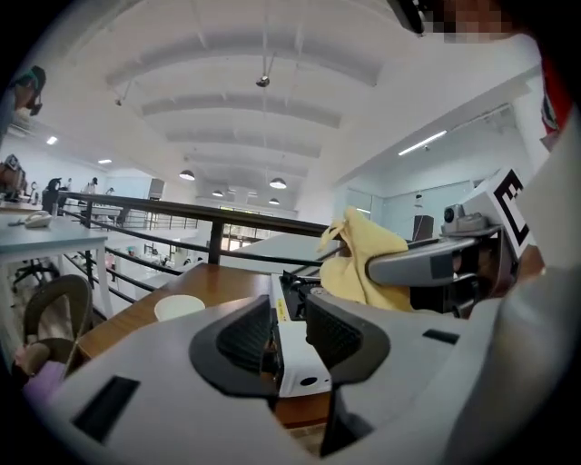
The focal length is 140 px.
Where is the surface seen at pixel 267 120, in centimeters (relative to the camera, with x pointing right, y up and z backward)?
(-50.0, 275.6, -289.2)

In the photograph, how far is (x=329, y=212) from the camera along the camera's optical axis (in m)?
3.503

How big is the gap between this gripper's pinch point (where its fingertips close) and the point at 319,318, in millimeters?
33

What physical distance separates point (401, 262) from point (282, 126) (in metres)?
4.051

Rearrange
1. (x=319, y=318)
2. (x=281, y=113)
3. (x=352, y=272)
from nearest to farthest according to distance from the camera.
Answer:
(x=319, y=318)
(x=352, y=272)
(x=281, y=113)

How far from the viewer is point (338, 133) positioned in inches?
117.02

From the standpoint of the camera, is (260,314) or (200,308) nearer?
(260,314)

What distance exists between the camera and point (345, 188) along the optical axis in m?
3.464

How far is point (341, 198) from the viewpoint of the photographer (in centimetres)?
348.8

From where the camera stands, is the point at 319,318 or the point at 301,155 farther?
the point at 301,155

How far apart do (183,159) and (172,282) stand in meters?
6.042

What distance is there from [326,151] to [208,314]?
451.5cm

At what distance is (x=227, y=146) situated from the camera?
12.829 ft

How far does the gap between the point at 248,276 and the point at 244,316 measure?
53.6 cm

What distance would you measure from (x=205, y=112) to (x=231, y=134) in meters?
1.065

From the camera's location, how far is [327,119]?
269.8 cm

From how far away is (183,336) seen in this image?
4.4cm

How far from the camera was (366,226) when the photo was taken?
127mm

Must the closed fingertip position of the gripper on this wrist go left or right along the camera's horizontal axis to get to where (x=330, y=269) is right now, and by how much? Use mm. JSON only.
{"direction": "right", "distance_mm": 36}

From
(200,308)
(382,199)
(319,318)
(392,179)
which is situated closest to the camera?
(319,318)

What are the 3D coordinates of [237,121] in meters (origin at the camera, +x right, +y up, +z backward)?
(-1.302, 2.842, -2.915)

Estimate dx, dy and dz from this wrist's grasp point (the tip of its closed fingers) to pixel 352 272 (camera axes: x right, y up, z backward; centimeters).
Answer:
(5.6, 1.1, -1.3)

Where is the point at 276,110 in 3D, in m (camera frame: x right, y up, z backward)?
(-0.249, 2.757, -2.564)

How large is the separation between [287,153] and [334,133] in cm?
166.8

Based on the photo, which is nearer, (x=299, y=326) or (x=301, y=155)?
(x=299, y=326)

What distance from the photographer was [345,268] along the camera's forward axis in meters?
0.127

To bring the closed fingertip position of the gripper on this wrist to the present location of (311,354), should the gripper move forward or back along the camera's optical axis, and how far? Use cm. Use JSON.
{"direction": "forward", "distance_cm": 2.6}
